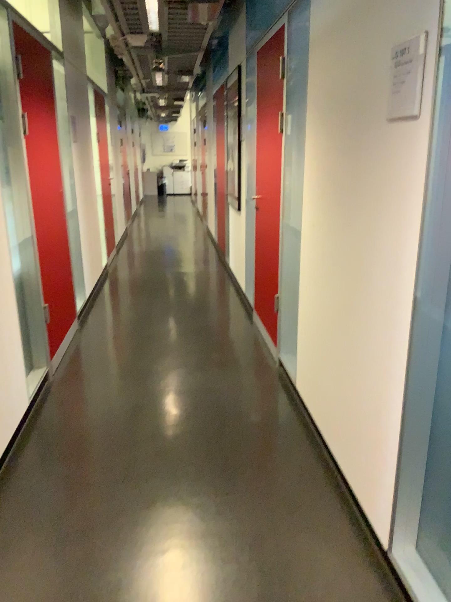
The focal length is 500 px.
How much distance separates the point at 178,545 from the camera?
6.03 feet

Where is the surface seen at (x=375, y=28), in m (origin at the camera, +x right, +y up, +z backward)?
(0.50, 0.88, -1.67)

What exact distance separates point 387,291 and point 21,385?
1772 millimetres

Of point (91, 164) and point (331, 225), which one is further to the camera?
point (91, 164)

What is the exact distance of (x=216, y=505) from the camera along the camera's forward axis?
205cm

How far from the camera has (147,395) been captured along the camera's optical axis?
298 cm

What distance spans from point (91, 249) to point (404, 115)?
12.5ft

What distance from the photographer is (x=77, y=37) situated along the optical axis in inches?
177

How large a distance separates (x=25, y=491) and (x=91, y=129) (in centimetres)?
373

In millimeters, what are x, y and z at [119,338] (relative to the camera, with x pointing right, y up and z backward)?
(-812, -343, -3887)

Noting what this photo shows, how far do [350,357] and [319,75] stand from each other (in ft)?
4.15

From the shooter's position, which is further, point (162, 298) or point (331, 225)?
point (162, 298)

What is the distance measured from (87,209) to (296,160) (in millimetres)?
2441

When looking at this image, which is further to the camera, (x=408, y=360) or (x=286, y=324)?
(x=286, y=324)

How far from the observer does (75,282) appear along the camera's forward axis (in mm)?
4051

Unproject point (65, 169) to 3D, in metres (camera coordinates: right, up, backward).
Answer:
(-1.21, 0.95, -3.82)

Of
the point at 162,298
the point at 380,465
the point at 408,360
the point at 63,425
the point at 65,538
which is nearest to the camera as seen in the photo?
the point at 408,360

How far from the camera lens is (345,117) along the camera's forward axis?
1.99 m

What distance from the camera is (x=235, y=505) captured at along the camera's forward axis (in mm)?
2045

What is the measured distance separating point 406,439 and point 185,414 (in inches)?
56.0

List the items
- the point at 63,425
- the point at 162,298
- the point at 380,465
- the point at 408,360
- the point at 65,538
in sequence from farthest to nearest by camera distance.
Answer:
the point at 162,298 → the point at 63,425 → the point at 65,538 → the point at 380,465 → the point at 408,360

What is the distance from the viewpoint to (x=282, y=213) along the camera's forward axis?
3.18 meters

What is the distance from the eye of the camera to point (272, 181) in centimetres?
371
